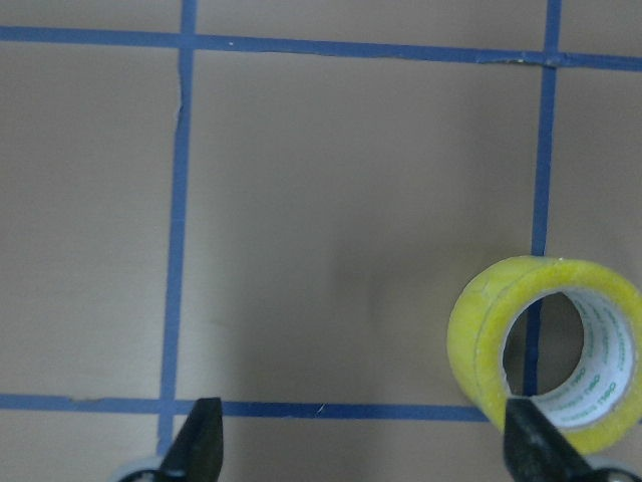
| depth at the yellow tape roll | 11.1 in |
| lateral correction for the yellow tape roll | Right |
